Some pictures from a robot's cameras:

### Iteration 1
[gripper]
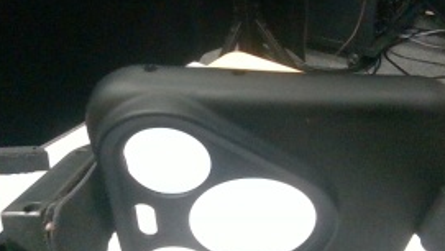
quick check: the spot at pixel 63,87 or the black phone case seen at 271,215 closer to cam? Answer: the black phone case seen at 271,215
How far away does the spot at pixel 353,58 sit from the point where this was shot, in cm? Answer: 166.3 cm

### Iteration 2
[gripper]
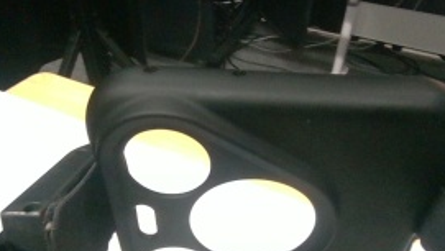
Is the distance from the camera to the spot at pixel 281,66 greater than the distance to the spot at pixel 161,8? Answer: yes
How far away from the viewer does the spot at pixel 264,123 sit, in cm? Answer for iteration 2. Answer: 7.1 cm
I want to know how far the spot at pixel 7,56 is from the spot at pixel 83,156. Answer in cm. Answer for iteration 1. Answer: 106.8 cm
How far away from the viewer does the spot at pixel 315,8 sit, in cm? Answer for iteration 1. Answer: 152.6 cm
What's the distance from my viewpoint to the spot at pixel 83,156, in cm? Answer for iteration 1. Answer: 8.6 cm
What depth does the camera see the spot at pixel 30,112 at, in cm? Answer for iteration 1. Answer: 108.6 cm
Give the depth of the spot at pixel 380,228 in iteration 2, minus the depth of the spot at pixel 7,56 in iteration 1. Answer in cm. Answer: -89.5 cm
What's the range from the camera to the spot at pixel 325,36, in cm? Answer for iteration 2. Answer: 203.6 cm
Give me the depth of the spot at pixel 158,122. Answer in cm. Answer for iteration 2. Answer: 7.1 cm
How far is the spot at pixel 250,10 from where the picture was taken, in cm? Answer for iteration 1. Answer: 150.6 cm
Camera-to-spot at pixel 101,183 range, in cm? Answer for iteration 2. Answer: 8.5 cm
